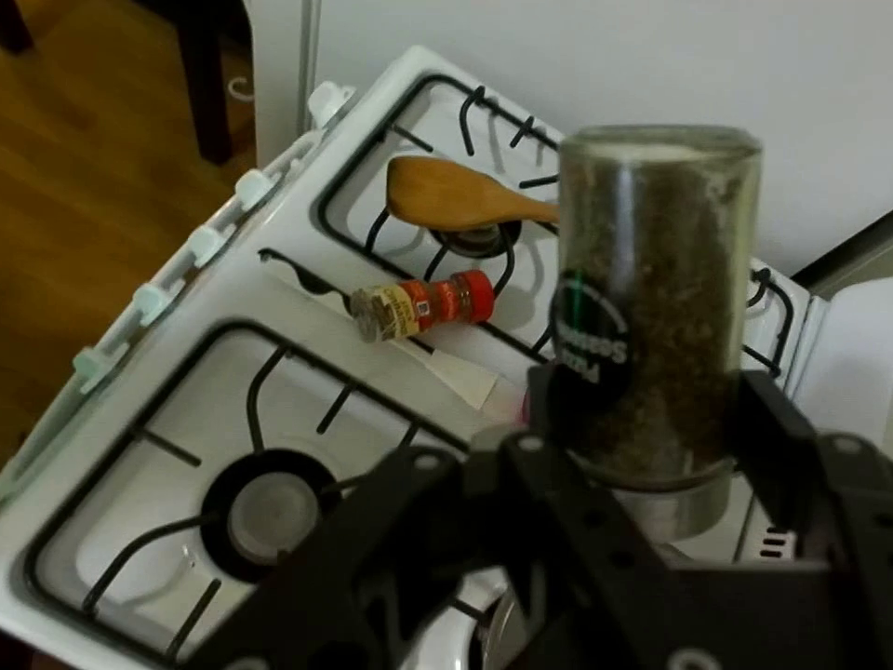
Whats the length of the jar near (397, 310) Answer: 0.117 meters
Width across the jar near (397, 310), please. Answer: 0.040 meters
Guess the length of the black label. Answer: 0.027 meters
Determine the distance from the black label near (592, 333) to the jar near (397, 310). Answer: 0.408 meters
